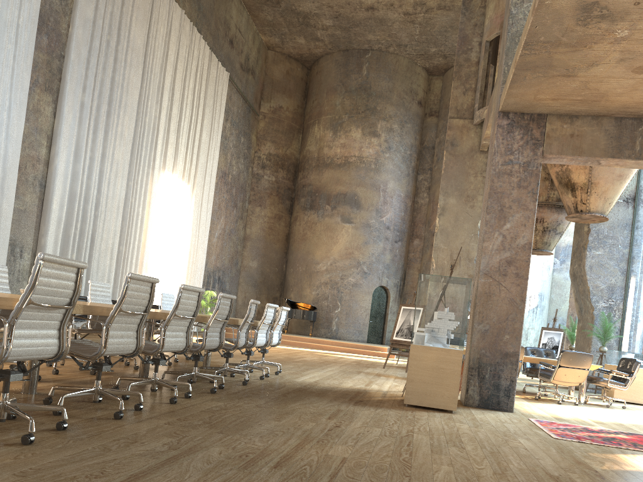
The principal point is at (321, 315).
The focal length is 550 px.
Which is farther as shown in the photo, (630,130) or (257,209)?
(257,209)

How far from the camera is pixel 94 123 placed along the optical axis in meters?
11.6

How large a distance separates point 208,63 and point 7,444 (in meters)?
16.1

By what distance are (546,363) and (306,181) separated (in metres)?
15.1

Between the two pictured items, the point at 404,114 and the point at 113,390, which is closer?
the point at 113,390

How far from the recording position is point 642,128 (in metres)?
6.86

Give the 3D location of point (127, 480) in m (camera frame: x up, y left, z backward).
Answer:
(-0.76, 0.89, -2.54)

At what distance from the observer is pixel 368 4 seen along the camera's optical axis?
18.3 m

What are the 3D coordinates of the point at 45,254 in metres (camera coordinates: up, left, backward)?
(0.32, 1.46, -2.91)

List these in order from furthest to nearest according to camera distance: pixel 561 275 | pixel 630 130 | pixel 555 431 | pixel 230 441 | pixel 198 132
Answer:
pixel 561 275 > pixel 198 132 > pixel 630 130 > pixel 555 431 > pixel 230 441

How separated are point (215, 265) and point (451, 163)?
9065 millimetres

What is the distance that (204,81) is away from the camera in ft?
54.0

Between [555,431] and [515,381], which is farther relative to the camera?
[515,381]

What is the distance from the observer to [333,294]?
21.1 metres

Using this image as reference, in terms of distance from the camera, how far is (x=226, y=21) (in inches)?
706

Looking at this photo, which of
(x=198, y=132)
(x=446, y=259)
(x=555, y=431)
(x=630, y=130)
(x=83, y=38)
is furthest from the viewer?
(x=198, y=132)

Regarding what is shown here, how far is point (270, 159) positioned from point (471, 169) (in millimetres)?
10525

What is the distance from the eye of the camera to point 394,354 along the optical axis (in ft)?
41.2

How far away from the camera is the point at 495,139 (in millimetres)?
7179

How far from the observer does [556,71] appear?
599 cm

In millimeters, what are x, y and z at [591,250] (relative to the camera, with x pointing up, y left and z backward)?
(1540, -6338, -12968)

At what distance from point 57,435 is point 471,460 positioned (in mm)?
2686

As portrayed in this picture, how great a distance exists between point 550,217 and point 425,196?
25.6ft
